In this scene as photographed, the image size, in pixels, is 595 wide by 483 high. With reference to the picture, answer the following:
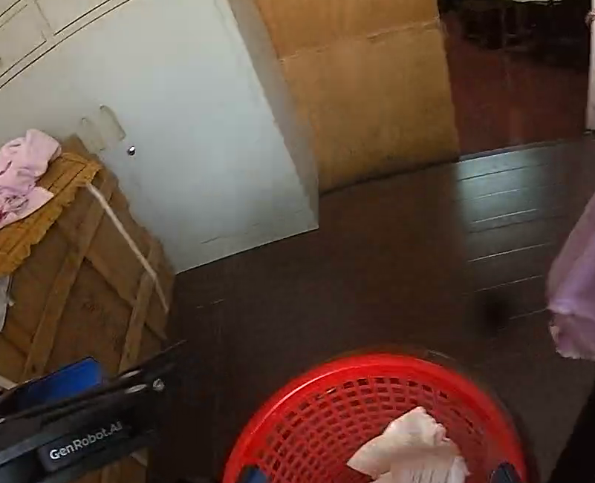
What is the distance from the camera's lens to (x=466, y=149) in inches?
66.88

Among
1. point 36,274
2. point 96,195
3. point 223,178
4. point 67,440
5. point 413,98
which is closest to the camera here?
point 67,440

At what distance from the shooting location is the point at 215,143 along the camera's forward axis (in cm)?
121.8

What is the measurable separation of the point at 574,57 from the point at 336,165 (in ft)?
5.55

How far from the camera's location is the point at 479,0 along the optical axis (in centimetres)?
271.0

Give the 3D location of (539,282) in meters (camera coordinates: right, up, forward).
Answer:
(0.601, -0.081, 1.031)

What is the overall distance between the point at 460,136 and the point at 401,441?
1649 mm

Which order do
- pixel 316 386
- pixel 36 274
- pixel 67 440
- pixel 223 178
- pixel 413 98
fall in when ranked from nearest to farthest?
pixel 67 440
pixel 316 386
pixel 36 274
pixel 223 178
pixel 413 98

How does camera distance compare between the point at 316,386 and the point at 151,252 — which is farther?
the point at 151,252

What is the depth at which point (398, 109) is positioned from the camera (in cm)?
152.9

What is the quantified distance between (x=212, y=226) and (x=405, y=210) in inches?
23.10

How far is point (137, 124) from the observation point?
114.6cm

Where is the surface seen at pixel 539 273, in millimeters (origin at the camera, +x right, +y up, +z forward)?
(612, -60, 1053)

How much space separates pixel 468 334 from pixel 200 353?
2.300 ft

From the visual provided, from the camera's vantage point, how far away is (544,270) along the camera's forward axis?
105.6cm

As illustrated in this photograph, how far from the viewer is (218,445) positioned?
0.97 m

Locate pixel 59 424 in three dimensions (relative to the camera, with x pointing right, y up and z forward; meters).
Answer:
(-0.081, -0.053, 0.128)

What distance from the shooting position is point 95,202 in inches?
43.32

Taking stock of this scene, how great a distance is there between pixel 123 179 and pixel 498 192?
1.12 metres

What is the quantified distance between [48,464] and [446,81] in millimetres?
1578

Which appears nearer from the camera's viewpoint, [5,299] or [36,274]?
[5,299]

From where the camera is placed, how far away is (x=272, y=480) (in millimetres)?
334

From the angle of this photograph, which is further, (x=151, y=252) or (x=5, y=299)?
(x=151, y=252)
